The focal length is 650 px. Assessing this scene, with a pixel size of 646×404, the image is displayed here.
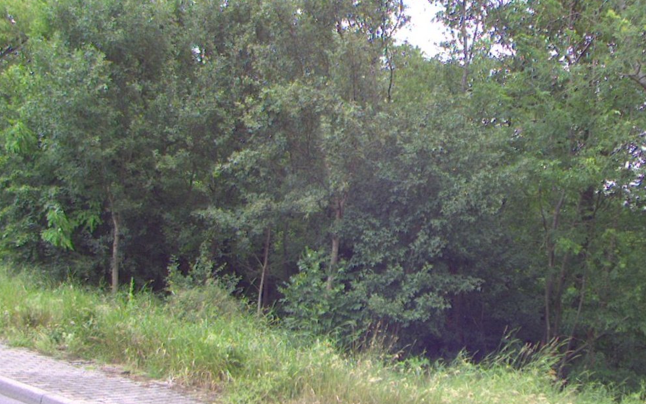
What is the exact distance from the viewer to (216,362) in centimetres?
695

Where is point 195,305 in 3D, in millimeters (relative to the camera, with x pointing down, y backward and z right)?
(1953, -12669, -2463)

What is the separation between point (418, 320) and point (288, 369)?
451cm

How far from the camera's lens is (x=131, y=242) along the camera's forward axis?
16.7m

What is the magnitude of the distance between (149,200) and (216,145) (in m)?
2.09

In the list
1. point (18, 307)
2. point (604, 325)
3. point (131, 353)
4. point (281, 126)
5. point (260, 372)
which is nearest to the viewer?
point (260, 372)

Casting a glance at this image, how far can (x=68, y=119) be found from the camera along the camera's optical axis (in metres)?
14.9

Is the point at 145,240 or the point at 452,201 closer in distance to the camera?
the point at 452,201

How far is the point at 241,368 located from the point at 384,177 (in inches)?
208

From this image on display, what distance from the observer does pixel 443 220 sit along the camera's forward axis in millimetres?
10988

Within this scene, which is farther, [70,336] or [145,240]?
[145,240]

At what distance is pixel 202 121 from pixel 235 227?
2.40m

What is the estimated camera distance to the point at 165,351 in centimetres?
757

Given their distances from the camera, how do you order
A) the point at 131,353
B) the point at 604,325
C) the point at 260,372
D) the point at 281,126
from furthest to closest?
1. the point at 604,325
2. the point at 281,126
3. the point at 131,353
4. the point at 260,372

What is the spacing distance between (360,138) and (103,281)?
27.4 ft

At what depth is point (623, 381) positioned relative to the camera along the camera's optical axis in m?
12.5

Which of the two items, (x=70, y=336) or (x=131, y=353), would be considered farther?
(x=70, y=336)

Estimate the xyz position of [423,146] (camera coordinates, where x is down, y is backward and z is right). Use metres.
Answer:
(-0.89, -10.97, 1.70)

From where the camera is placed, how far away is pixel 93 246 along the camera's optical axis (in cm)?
1620

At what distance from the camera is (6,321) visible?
9472mm

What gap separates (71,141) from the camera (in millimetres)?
14848

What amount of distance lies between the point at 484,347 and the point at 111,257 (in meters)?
9.48

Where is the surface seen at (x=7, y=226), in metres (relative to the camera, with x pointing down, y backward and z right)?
(0.69, -18.05, -8.33)
